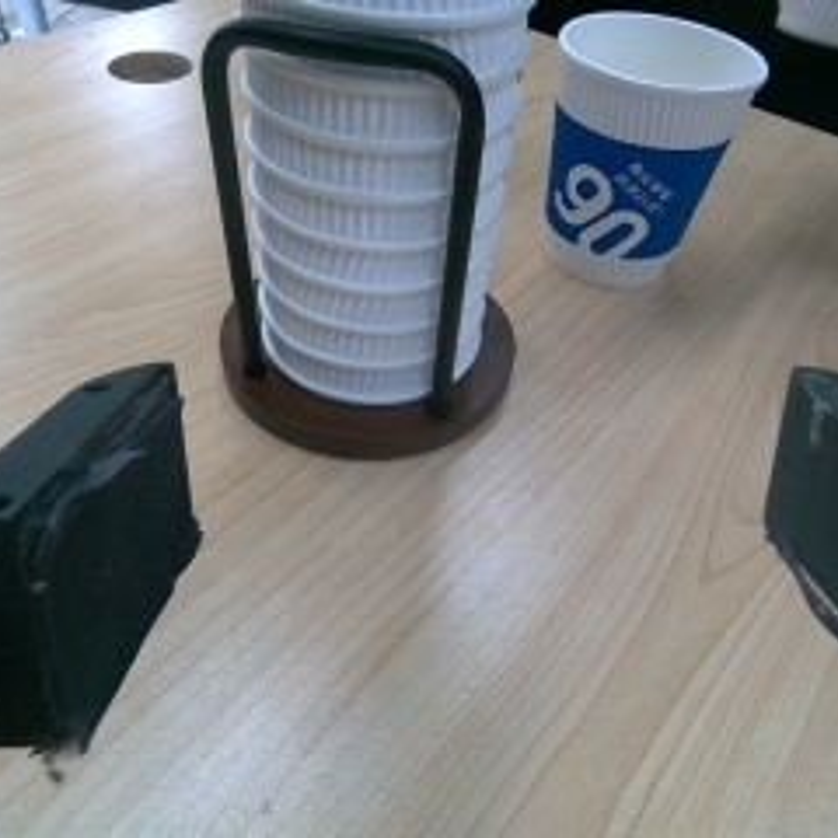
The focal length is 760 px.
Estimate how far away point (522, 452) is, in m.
0.26
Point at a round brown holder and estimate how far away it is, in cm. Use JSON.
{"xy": [357, 431], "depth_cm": 24.6}
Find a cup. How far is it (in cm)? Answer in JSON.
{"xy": [661, 127], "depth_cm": 27.3}
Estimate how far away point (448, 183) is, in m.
0.20
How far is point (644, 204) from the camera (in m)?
0.30
